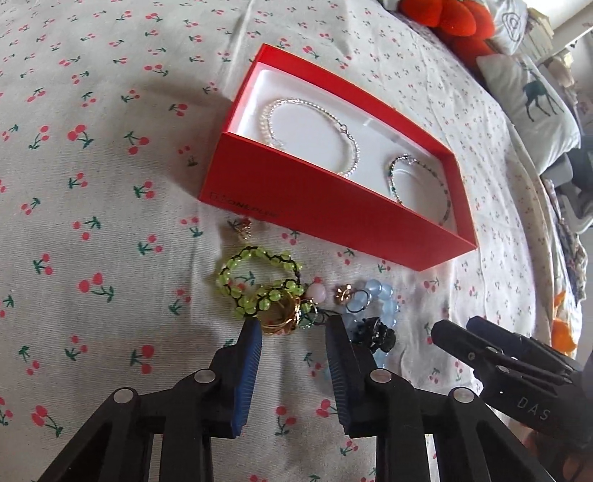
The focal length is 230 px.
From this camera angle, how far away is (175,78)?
153mm

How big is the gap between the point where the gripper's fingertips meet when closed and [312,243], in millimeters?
58

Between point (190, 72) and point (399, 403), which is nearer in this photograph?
point (399, 403)

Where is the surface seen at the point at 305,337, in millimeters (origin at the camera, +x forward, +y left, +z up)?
(151, -5, -50)

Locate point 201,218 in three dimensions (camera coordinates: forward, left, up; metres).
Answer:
(0.142, 0.051, 0.017)

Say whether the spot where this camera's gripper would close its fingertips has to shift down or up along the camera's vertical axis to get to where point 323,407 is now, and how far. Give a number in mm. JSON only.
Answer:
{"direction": "down", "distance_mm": 57}

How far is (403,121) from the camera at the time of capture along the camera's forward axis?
18.3 cm

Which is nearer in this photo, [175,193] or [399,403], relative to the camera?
[399,403]

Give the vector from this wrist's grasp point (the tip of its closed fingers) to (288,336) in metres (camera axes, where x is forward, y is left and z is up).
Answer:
(0.016, 0.004, -0.014)

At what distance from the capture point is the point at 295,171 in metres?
0.119

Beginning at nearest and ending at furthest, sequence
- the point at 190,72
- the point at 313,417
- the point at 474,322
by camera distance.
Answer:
the point at 313,417, the point at 190,72, the point at 474,322

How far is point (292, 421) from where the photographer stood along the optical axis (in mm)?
129

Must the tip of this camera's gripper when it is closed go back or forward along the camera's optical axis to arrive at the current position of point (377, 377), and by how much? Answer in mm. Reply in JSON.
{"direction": "back", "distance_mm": 55}

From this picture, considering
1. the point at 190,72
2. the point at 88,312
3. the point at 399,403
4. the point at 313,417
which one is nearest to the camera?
the point at 399,403

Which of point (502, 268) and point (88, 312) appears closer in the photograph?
point (88, 312)

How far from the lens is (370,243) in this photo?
17.7cm

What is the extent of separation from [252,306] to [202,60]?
0.186 metres

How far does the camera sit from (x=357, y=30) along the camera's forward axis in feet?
0.922

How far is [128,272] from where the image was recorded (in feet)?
0.377

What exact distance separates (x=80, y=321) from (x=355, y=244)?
6.60 inches

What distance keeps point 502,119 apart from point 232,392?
2.356ft

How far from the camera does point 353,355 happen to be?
0.293 ft

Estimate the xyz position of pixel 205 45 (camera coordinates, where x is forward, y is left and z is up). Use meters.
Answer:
(0.172, 0.076, 0.171)

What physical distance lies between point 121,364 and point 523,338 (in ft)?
0.900

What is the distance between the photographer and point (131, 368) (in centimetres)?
10.1

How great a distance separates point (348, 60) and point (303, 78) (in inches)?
5.57

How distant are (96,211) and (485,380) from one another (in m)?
0.224
